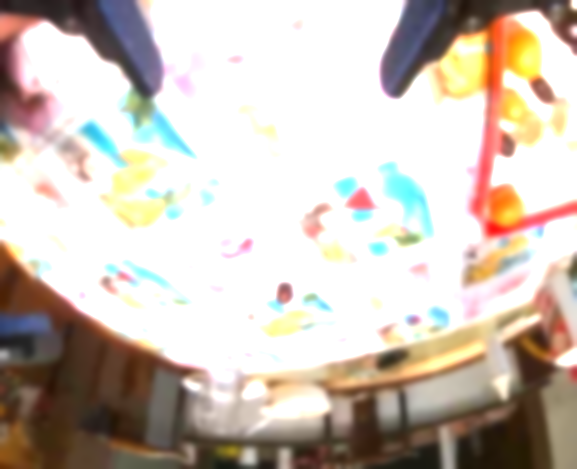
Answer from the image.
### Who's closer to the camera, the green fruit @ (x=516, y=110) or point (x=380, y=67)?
point (x=380, y=67)

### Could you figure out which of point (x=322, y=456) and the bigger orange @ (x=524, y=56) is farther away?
point (x=322, y=456)

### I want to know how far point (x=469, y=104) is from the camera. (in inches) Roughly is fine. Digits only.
8

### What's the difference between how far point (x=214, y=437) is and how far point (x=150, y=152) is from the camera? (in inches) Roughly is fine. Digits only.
53

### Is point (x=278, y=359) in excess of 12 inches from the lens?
yep

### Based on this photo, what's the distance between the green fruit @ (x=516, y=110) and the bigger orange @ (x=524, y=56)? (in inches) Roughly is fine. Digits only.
2

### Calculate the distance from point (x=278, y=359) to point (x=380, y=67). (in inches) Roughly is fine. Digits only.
23

